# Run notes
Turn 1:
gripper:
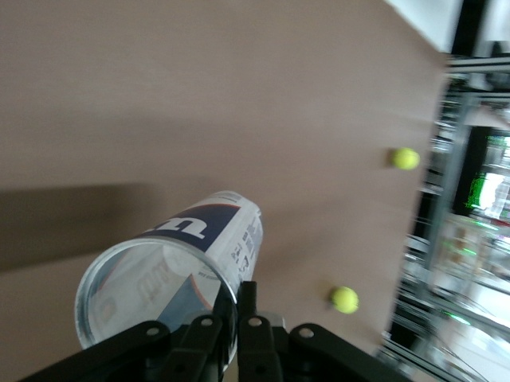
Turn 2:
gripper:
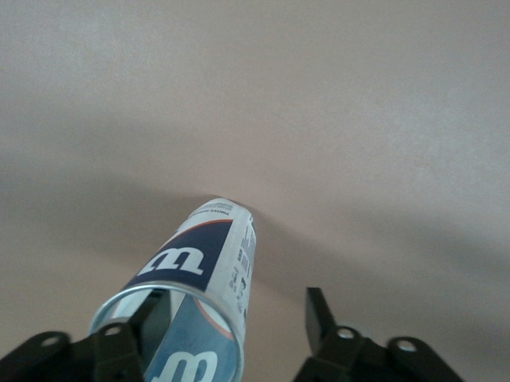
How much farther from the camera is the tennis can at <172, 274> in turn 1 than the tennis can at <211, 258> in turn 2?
2.8 centimeters
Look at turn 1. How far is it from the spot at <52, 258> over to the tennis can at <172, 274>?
19.2 centimeters
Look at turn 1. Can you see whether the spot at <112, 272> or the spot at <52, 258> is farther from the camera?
The spot at <52, 258>
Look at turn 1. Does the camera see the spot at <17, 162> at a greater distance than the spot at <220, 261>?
Yes
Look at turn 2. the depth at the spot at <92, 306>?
37.1 centimeters
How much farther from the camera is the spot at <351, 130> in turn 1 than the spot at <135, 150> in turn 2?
38.9 centimeters
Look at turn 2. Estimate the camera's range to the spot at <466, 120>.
31.7 centimeters
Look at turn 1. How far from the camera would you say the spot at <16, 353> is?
31.5 centimeters
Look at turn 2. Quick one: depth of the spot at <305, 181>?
33.4 centimeters
